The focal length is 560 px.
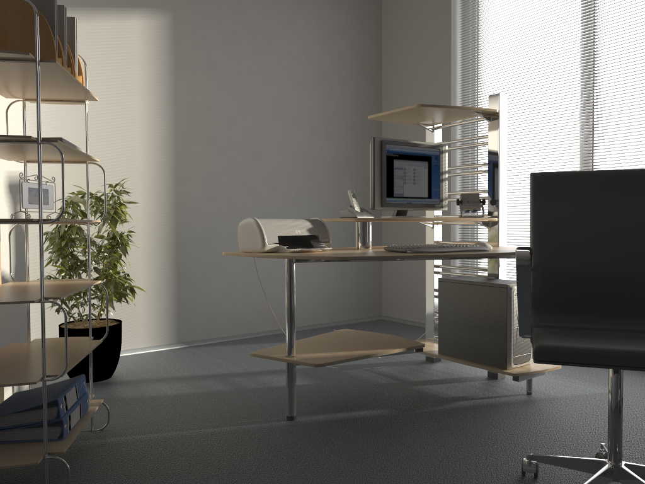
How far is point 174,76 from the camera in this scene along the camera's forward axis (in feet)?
12.7

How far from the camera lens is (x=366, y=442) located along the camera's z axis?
220cm

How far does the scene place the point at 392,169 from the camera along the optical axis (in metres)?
2.93

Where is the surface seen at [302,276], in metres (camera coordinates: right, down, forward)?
(-0.17, 0.28, 4.55)

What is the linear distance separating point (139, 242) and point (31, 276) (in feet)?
2.24

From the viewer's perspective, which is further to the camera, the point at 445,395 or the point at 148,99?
the point at 148,99

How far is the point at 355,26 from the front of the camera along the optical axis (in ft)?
15.8

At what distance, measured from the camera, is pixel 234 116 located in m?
4.16

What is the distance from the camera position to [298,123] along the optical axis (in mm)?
4505

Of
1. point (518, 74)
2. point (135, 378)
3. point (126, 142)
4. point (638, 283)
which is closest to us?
point (638, 283)

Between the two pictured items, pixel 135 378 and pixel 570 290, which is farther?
pixel 135 378

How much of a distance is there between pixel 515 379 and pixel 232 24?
10.3ft

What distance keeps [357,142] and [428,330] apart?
79.5 inches

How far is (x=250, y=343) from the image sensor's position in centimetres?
404

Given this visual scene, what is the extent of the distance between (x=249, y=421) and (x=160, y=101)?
237cm

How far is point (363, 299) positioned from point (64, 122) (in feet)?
9.07

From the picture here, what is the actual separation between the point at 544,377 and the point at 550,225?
4.81ft

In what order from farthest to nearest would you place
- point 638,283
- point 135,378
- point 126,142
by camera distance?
point 126,142
point 135,378
point 638,283

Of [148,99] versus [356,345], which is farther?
[148,99]

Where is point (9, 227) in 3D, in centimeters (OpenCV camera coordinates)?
(-137, -6, 244)

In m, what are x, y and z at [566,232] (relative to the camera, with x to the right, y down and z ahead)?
(0.85, -0.03, 1.94)

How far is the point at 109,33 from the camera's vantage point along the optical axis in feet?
11.9

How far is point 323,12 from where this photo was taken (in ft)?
15.2
